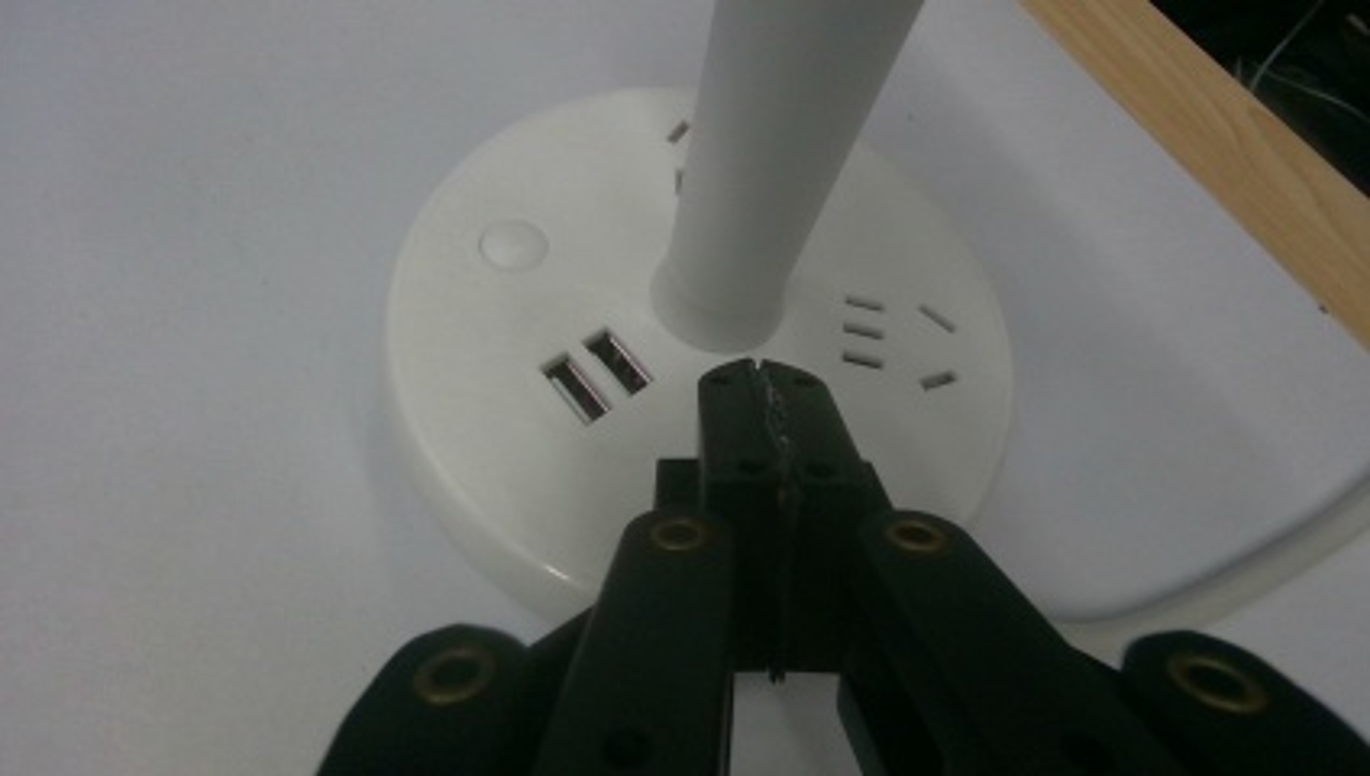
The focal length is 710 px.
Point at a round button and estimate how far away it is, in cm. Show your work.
Location: (512, 247)
Endpoints: (479, 245), (547, 245)
Size in the image = 547 - 479 = 68 px
Real size ≈ 1.2 cm
Distance = focal length × real size / size in the image = 710 × 1.2 / 68 = 12.5 cm
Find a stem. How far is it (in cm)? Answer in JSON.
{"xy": [777, 160], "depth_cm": 7.7}
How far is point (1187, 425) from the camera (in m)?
0.170
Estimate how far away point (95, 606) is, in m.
0.117
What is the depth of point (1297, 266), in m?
0.230
